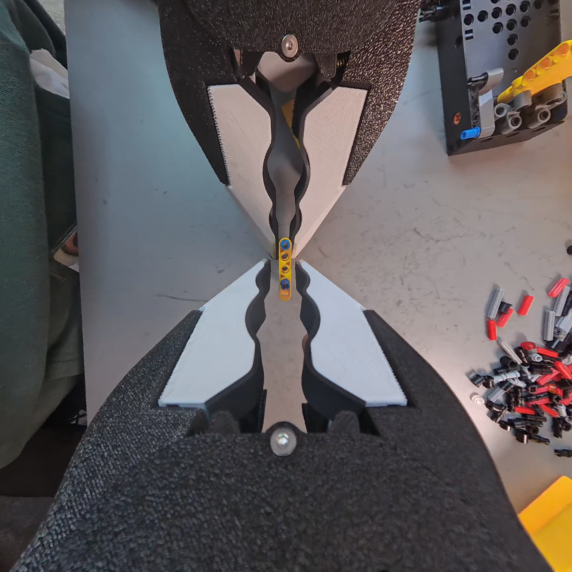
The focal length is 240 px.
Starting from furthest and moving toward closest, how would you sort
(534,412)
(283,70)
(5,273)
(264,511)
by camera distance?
(534,412), (5,273), (283,70), (264,511)

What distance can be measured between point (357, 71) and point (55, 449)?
446 millimetres

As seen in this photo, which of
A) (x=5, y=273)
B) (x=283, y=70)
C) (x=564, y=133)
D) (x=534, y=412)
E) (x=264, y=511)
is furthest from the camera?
(x=534, y=412)

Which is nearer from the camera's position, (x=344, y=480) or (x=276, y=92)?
(x=344, y=480)

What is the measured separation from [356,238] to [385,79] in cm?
10.3

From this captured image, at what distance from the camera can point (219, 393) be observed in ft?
0.213

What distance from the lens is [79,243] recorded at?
18.9 centimetres

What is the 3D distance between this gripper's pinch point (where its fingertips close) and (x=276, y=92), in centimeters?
12.7

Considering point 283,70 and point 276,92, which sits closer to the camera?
point 283,70

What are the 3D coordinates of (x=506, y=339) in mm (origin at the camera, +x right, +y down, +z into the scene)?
(178, 43, 193)

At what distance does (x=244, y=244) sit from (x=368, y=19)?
0.446 ft

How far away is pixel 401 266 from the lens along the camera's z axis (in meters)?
0.188

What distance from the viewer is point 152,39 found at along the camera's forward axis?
17.0cm

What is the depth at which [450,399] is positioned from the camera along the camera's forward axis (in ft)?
0.210

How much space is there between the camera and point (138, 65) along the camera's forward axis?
172 mm

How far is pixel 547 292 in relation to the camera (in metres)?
0.188

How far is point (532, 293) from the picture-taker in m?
0.188

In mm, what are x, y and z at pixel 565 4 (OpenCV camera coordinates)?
(171, -171, 146)

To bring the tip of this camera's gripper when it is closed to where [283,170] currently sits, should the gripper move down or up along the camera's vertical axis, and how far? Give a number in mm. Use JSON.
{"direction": "up", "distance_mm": 72}

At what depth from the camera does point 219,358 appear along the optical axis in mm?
75

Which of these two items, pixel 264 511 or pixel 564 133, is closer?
pixel 264 511

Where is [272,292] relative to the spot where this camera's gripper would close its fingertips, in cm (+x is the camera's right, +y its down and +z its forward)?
(-1.1, 1.9, 4.0)

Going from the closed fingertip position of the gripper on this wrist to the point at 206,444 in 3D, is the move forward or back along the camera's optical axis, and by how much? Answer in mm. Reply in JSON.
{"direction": "back", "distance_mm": 102}

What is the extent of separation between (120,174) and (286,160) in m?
0.127

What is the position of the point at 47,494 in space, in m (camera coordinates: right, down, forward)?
(-0.286, 0.249, 0.287)

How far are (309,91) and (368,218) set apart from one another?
0.095 meters

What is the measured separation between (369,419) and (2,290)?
7.94 inches
